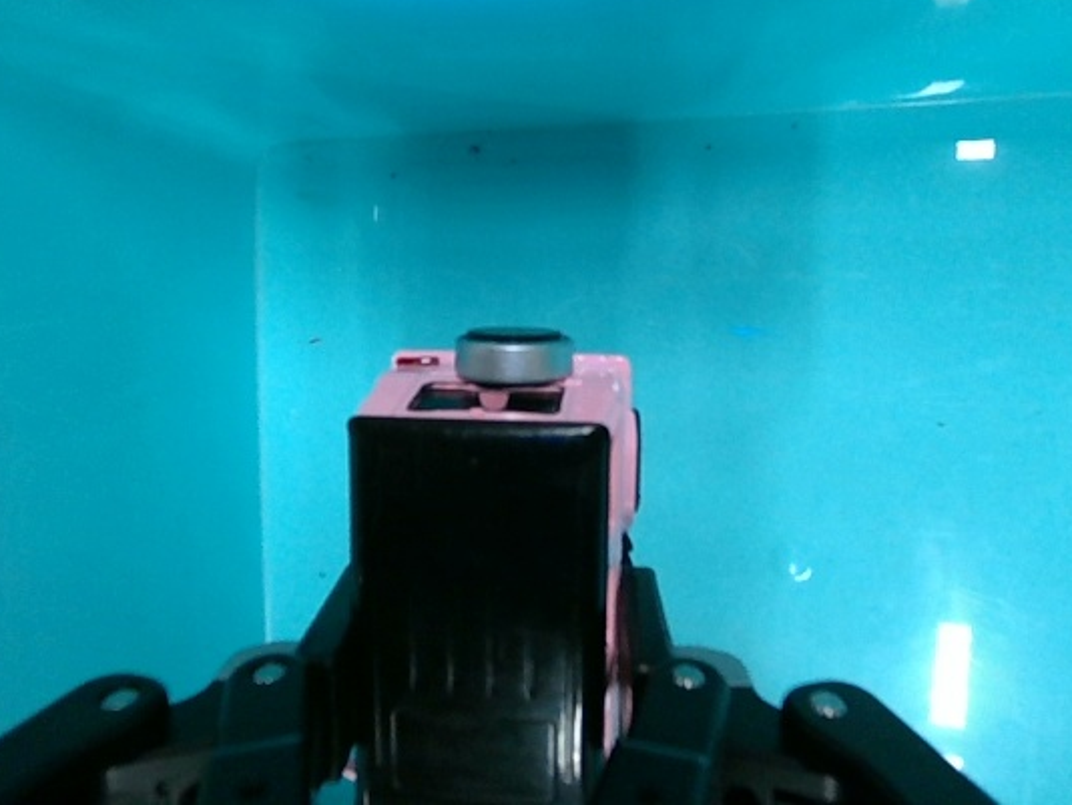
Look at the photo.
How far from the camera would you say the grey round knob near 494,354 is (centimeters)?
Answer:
13.8
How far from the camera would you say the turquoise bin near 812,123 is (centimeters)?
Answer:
18.4
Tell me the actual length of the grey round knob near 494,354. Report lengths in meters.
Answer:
0.021
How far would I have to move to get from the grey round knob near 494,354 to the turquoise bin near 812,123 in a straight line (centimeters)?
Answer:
10.0
